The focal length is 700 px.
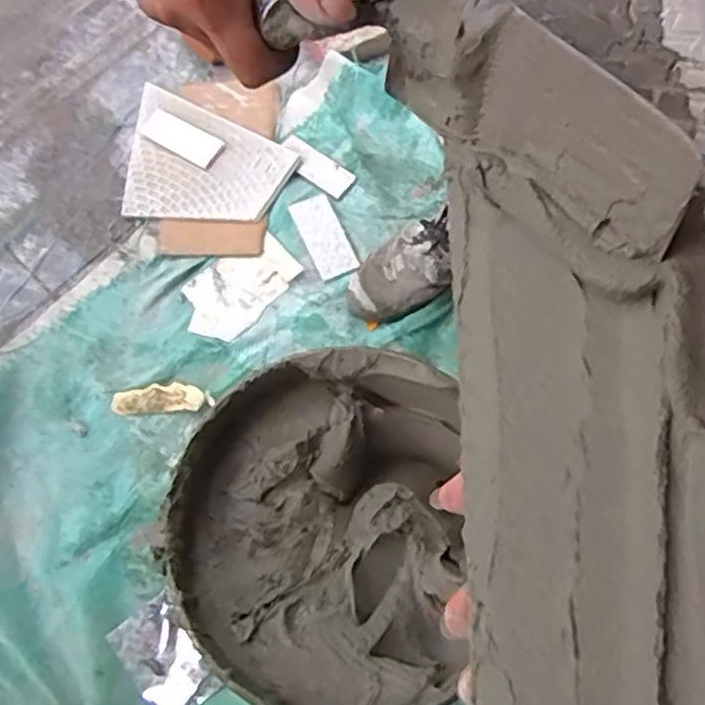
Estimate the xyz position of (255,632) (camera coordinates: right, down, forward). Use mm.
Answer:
(-82, 236, 595)

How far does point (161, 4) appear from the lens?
338mm

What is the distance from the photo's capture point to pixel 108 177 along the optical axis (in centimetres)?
113.2

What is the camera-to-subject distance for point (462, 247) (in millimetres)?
318

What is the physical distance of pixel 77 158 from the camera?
1.15 m

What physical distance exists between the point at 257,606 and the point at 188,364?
0.47 meters

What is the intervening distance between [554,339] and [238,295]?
82.4 centimetres

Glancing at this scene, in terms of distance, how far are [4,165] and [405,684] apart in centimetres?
101.7

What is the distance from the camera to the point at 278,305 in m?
1.05

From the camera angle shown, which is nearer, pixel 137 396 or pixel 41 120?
pixel 137 396

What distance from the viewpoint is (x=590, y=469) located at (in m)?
0.26

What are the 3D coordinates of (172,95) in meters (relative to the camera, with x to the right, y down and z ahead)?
(-0.310, -0.442, 1.196)

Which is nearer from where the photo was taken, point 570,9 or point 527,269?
point 527,269

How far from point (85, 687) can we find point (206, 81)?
945 millimetres

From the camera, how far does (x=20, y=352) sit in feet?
3.31

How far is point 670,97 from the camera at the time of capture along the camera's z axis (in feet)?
0.94

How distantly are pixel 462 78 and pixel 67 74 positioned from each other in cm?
112.4

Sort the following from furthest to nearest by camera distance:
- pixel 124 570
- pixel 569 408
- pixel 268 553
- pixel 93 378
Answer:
pixel 93 378 > pixel 124 570 > pixel 268 553 > pixel 569 408

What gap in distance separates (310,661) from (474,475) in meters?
0.37

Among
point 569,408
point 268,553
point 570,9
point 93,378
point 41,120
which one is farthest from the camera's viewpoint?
point 41,120

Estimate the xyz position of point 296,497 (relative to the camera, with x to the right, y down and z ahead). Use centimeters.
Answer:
(-5.2, 13.4, 65.1)

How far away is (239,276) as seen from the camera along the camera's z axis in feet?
3.51

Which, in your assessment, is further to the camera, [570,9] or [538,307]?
[570,9]
